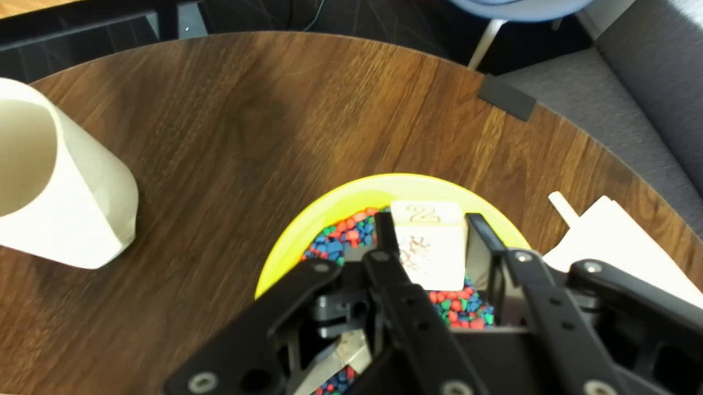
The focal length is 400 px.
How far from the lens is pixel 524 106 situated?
358 millimetres

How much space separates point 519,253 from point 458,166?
21.2 centimetres

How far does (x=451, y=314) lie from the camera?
0.822ft

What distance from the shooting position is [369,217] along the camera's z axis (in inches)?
10.63

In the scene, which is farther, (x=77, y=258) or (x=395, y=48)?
(x=395, y=48)

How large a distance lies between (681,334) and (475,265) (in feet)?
0.214

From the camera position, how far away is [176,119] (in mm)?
319

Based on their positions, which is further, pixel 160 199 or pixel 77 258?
pixel 160 199

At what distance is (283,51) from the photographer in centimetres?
34.8

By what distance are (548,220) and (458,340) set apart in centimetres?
27.1

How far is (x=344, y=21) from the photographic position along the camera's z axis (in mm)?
1512

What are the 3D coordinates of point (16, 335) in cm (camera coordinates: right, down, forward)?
(-21.8, 8.8, 26.1)

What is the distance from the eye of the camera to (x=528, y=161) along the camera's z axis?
34.3 centimetres

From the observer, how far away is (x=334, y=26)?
1503 millimetres

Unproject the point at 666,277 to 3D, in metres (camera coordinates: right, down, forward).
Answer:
(0.248, 0.062, 0.320)

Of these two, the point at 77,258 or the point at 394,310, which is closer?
the point at 394,310

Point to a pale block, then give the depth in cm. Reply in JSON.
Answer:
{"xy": [429, 249], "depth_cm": 16.2}

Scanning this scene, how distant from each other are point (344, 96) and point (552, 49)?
5.170 ft
